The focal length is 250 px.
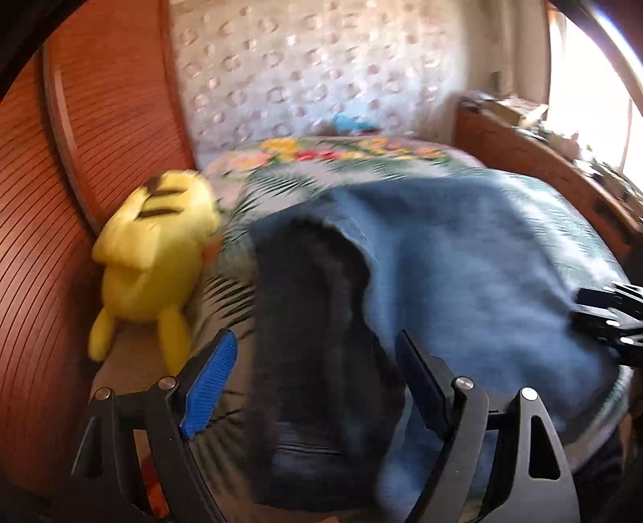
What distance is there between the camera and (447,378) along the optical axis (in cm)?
7.3

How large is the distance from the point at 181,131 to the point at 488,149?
6.419 ft

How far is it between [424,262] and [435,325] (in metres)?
0.046

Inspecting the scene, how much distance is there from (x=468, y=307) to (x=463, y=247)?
56 millimetres

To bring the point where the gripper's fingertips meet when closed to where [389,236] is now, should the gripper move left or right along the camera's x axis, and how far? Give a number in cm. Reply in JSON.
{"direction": "right", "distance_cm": 5.3}

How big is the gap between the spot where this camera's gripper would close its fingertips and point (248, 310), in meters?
0.073

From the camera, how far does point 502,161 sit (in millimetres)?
1253

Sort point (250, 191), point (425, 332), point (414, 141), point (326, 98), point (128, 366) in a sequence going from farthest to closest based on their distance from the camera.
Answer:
1. point (326, 98)
2. point (414, 141)
3. point (128, 366)
4. point (250, 191)
5. point (425, 332)

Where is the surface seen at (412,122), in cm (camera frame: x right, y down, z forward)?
(79.5, -121.4, 165.6)

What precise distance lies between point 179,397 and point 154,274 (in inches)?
14.31

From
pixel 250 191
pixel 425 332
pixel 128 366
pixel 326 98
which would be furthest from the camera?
pixel 326 98

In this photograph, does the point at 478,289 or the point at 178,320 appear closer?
the point at 478,289

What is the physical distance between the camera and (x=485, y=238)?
17.1 cm

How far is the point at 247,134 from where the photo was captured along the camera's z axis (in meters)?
1.677

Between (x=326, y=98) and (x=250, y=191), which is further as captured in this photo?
(x=326, y=98)

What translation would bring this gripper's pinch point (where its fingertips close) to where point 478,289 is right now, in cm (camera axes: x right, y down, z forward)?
(11.1, -2.3, 1.3)

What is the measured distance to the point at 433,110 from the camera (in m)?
1.573

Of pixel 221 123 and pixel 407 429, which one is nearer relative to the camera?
pixel 407 429

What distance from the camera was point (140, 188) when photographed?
0.403 meters

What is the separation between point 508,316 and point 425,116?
2.124 metres

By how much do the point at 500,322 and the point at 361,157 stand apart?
3.274 ft

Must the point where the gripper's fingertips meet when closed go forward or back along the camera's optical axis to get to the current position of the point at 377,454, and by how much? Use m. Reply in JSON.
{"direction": "back", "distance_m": 0.038}

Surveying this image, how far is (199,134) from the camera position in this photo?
1616 mm

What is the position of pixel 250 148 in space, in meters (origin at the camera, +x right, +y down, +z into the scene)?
(-0.302, -0.574, 1.039)

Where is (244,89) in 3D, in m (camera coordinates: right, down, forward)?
(-0.526, -1.339, 1.420)

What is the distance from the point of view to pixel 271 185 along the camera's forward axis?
12.61 inches

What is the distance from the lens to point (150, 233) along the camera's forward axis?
341 mm
